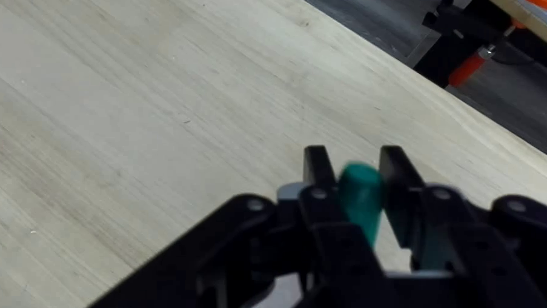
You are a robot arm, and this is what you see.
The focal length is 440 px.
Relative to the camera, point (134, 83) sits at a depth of 312 millimeters.
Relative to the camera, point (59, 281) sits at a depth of 261 millimeters.
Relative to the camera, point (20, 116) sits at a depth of 294 millimeters.
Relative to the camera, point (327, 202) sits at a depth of 124 millimeters.
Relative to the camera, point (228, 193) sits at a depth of 292 millimeters.
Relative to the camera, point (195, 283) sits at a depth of 92 millimeters.
